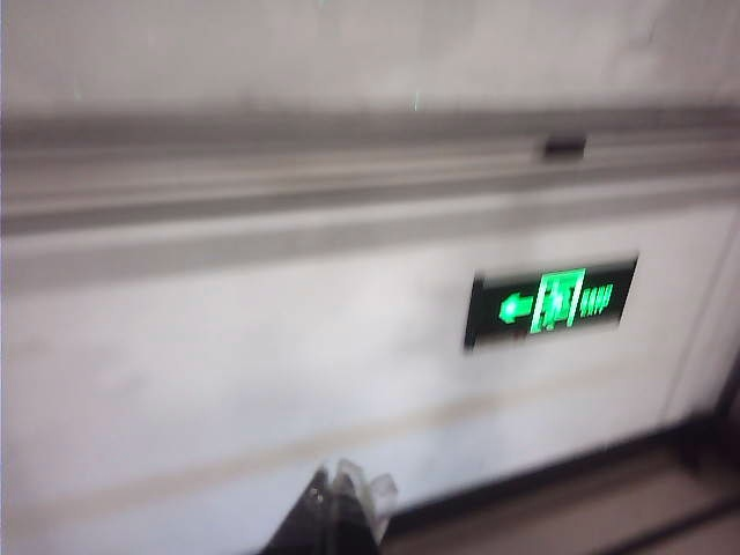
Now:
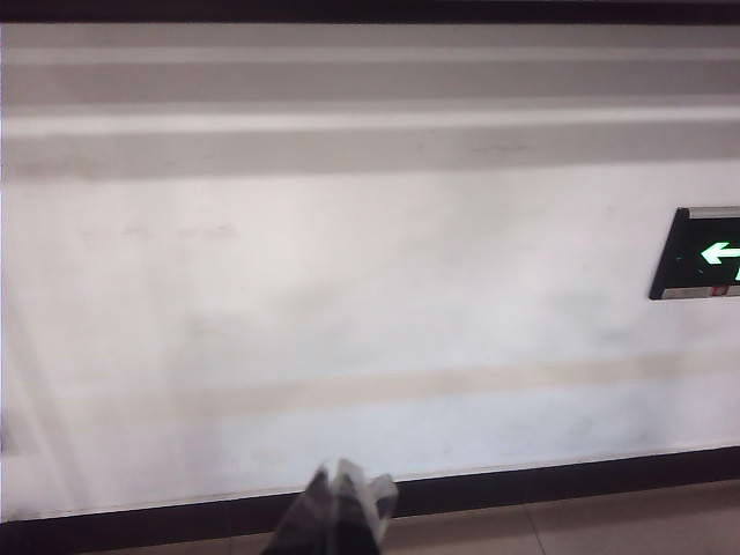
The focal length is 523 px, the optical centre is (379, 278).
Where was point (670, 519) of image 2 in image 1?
[509, 536]
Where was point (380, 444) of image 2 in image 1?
[235, 521]
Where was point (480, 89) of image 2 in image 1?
[289, 194]
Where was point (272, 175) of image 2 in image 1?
[86, 284]
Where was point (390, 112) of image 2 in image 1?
[205, 219]
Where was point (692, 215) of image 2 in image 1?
[486, 281]
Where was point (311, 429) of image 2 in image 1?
[159, 520]
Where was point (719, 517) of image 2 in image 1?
[550, 526]
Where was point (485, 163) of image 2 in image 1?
[303, 255]
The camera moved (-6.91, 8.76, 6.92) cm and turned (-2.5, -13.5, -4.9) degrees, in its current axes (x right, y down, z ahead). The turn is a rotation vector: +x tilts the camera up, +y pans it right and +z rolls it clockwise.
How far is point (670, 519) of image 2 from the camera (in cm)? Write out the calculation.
In image 1: (509, 536)
Lens distortion: small
Without the rotation = (509, 536) rotated by (2.5, 13.5, 4.9) degrees = (622, 545)
Disparity in x = 622 − 670 = -48 px
Pixels from centre = 622 − 379 = 243 px
Depth = (focal length × move right − pixels from centre × move ahead) / disparity = (523 × (-6.91) − 243 × 6.92) / (-48) = (-3613.93 − 1681.56) / (-48) = -5295.49 / (-48) = 110.3 cm
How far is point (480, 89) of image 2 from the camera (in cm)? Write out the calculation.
In image 1: (289, 194)
Lens distortion: small
Without the rotation = (289, 194) rotated by (2.5, 13.5, 4.9) degrees = (421, 169)
Disparity in y = 169 − 89 = 80 px
Pixels from centre = 169 − 278 = -109 px
Depth = (focal length × move down − pixels from centre × move ahead) / disparity = (523 × 8.76 − (-109) × 6.92) / 80 = (4581.48 − (-754.28)) / 80 = 5335.76 / 80 = 66.7 cm
